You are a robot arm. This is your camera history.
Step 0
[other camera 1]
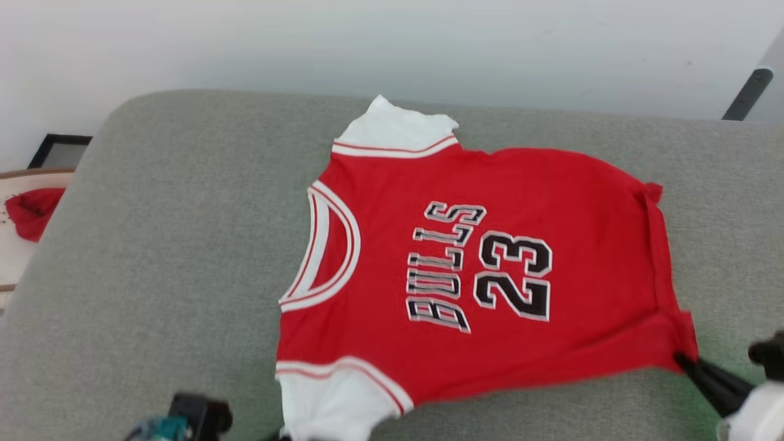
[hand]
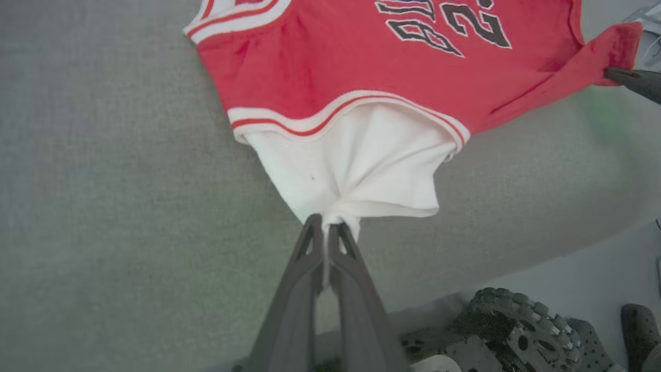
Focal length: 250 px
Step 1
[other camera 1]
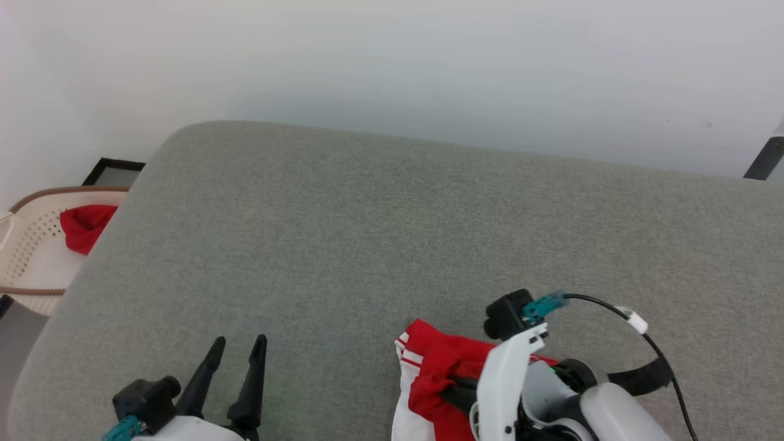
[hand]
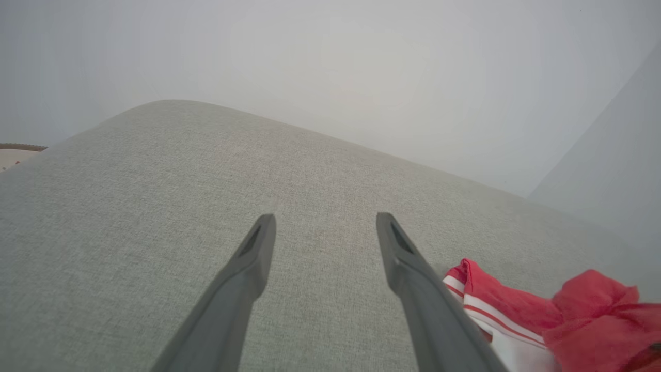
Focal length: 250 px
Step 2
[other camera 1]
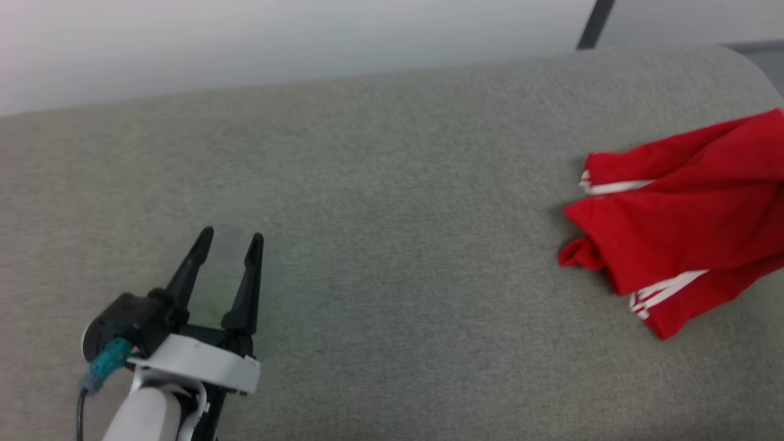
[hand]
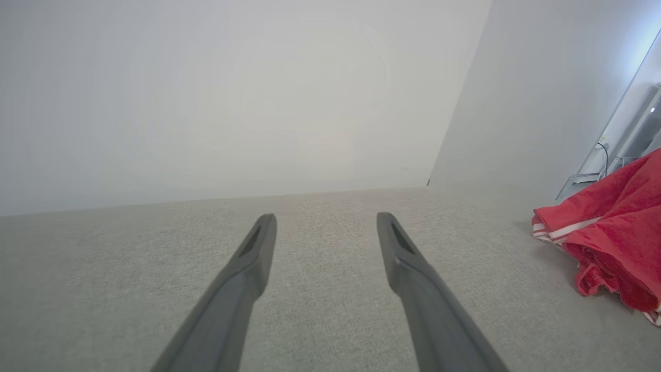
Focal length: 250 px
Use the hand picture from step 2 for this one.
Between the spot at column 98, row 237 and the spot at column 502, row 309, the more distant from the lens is the spot at column 98, row 237.
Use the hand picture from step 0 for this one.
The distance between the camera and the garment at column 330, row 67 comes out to 16.1 centimeters.
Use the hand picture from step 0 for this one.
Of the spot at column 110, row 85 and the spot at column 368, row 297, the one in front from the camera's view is the spot at column 368, row 297.
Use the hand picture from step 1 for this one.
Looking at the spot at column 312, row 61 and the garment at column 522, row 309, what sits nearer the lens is the garment at column 522, row 309.
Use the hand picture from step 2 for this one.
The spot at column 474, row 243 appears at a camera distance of 29.8 centimeters.
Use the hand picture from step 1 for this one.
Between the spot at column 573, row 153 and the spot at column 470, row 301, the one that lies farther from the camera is the spot at column 573, row 153.
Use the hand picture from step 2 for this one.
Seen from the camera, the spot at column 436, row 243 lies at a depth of 29.1 centimeters.
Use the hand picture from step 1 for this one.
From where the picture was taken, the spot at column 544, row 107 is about 60.5 centimeters away.
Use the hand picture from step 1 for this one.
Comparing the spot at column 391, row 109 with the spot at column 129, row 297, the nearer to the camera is the spot at column 129, row 297.
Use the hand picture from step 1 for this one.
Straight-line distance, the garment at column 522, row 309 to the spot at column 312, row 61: 58.0 centimeters.
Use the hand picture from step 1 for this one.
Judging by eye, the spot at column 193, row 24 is 55.6 centimeters from the camera.
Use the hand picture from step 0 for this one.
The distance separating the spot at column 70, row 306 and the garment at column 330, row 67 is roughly 20.2 centimeters.
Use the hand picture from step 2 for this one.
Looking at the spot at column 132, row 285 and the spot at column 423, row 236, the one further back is the spot at column 423, row 236.
